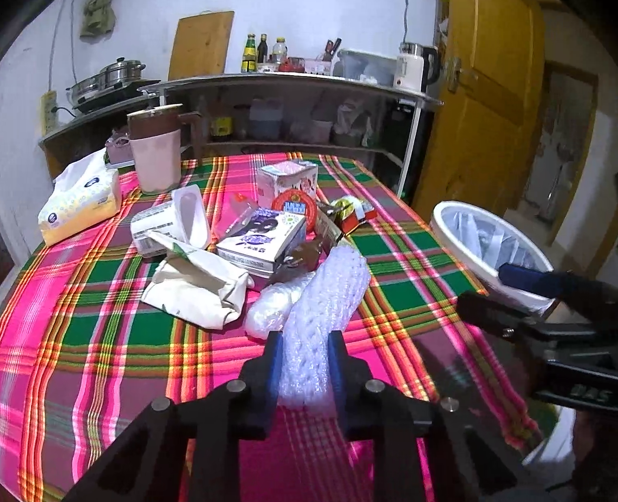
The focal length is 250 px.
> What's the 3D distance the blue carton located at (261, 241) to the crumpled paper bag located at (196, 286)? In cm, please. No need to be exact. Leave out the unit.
6
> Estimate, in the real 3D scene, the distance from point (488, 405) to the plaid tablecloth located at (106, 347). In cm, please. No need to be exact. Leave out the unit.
29
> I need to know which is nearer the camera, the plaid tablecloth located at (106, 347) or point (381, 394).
point (381, 394)
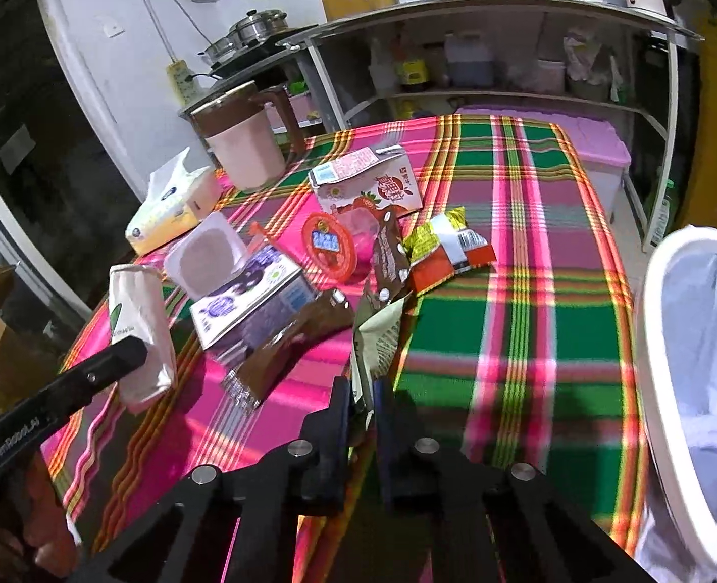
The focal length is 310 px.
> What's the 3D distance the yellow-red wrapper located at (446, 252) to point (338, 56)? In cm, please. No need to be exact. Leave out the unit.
104
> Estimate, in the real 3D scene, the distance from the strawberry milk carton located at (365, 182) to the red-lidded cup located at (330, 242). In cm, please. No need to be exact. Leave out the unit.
6
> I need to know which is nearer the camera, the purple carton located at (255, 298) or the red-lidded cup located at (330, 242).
purple carton
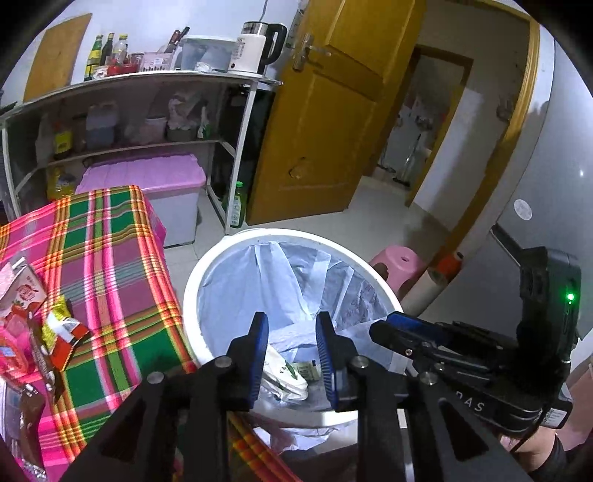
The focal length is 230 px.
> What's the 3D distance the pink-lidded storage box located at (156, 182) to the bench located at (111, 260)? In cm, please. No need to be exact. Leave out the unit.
63
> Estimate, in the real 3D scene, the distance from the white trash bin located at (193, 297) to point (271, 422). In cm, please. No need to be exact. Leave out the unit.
13
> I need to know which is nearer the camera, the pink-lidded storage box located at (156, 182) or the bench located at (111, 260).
bench
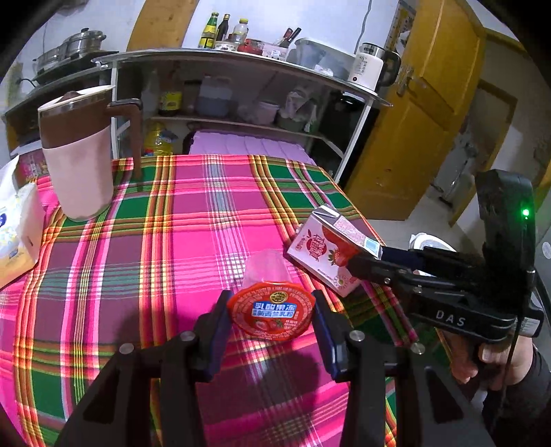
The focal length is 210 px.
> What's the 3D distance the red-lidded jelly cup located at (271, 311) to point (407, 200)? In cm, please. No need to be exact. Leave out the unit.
161
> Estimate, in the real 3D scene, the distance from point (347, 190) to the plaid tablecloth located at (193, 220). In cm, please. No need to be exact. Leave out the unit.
103
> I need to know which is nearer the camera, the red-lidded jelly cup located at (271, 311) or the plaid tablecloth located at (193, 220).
red-lidded jelly cup
